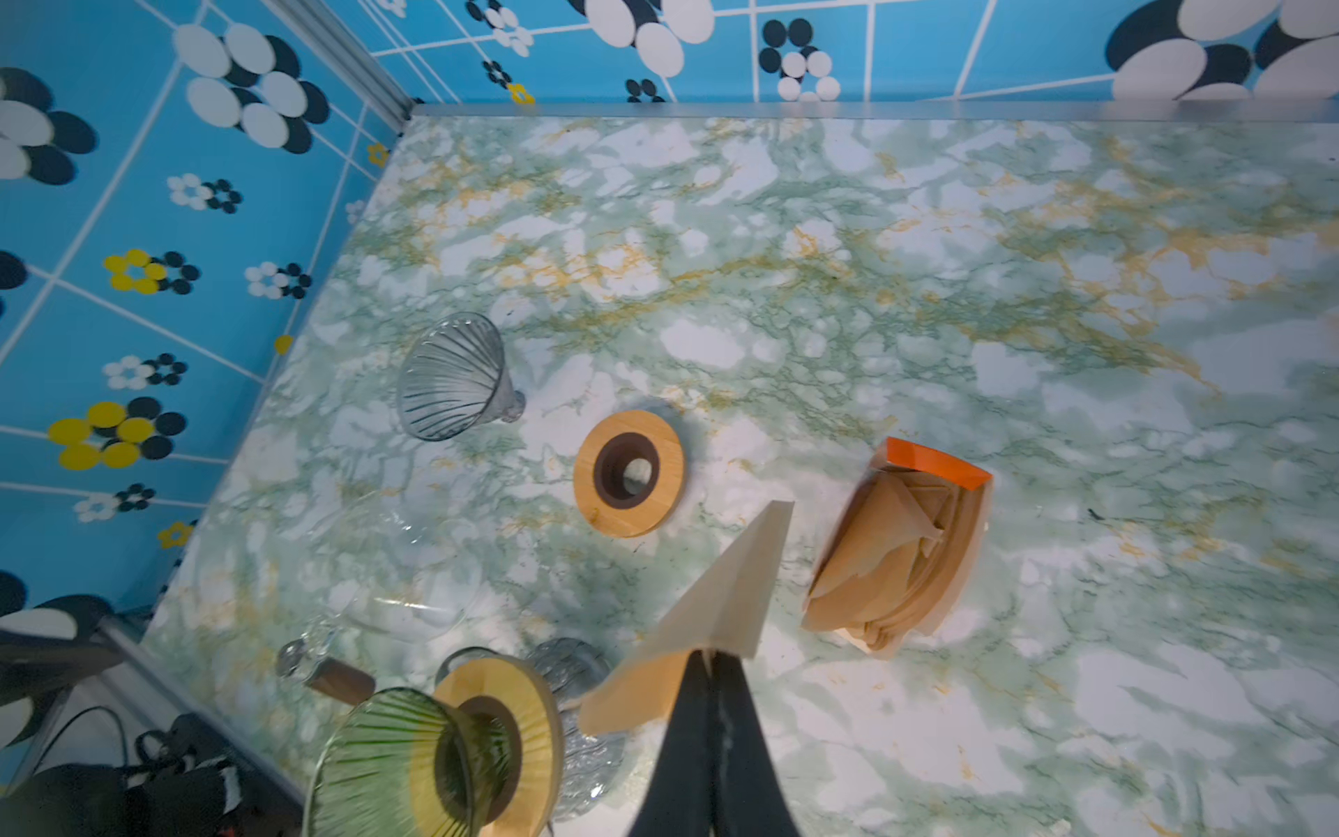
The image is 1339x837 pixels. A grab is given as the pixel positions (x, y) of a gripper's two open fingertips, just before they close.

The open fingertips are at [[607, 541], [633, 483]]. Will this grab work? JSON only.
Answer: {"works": true}

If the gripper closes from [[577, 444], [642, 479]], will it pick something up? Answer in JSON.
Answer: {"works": true}

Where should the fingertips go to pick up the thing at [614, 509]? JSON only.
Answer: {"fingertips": [[637, 472], [665, 409]]}

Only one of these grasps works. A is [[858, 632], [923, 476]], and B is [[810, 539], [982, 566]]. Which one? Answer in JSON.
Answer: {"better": "B", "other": "finger_hits_object"}

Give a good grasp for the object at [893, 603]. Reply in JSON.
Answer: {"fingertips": [[816, 524], [970, 619]]}

